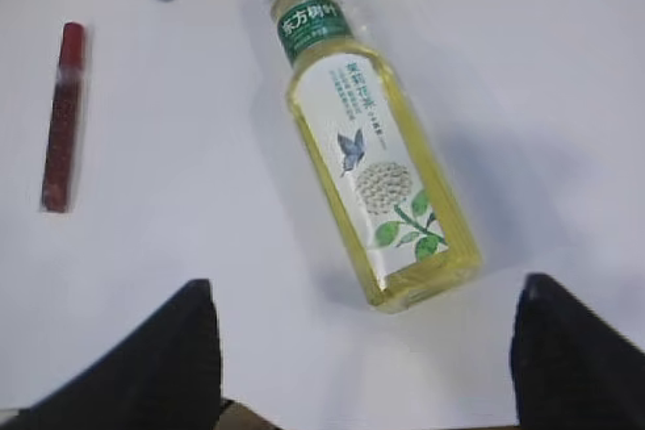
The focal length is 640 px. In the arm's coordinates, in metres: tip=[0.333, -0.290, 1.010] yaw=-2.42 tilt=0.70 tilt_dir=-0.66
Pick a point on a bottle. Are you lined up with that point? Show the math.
Bottle: pixel (369, 178)
Spot straight below the gripper: (423, 317)
Offset right in the picture ≈ -0.020 m
Offset up in the picture ≈ 0.064 m
Picture right, in the arm's axes = (cos(yaw), sin(yaw)) = (cos(-2.42), sin(-2.42)) = (-0.751, -0.661)
Picture up, in the arm's axes = (-sin(yaw), cos(yaw)) = (0.661, -0.751)
Move = offset right · picture right + offset up · picture up = -0.020 · (-0.751, -0.661) + 0.064 · (0.661, -0.751) = (0.057, -0.035) m
Target = tip + move = (0.333, -0.290) + (0.057, -0.035) = (0.390, -0.325) m
Distance to move = √(0.057² + (-0.035)²) = 0.067 m
Lined up (within 0.02 m)? 0.067 ≥ 0.02, so no
